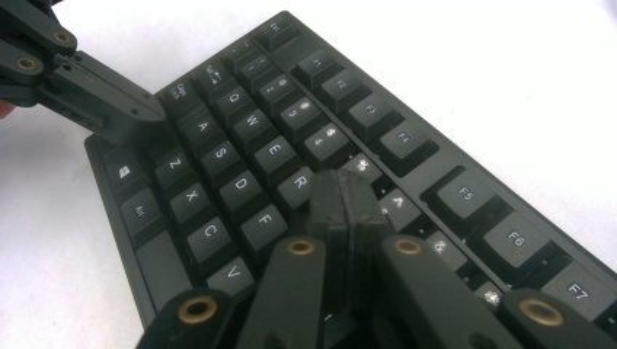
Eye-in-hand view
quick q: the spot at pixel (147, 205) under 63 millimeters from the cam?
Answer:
No
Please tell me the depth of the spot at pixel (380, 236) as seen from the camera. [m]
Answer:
I'd say 0.072 meters.
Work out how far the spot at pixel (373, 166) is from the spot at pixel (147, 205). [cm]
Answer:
Around 9.1 centimeters, point to point.
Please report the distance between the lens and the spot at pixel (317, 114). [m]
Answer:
It's 0.131 meters away.
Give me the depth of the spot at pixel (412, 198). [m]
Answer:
Around 0.108 meters.
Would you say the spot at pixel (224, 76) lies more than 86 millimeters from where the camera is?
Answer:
Yes
